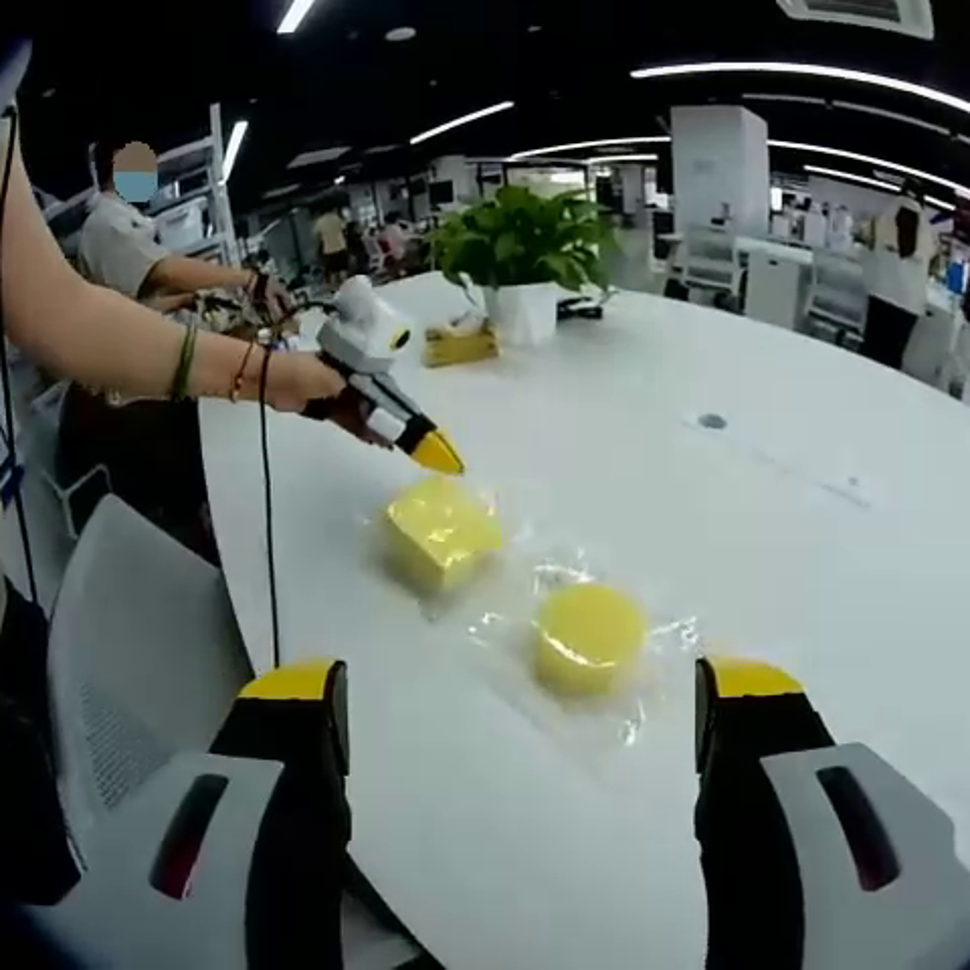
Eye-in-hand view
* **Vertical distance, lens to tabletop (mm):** 285
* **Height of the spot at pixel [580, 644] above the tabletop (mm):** 38
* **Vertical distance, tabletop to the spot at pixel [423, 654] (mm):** 0
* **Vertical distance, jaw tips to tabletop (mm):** 164
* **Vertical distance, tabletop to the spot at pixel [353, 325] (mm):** 205
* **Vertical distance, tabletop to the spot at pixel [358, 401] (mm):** 142
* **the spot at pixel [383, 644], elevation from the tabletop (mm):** 0
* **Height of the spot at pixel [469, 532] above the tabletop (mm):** 39
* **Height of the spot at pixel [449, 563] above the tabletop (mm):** 36
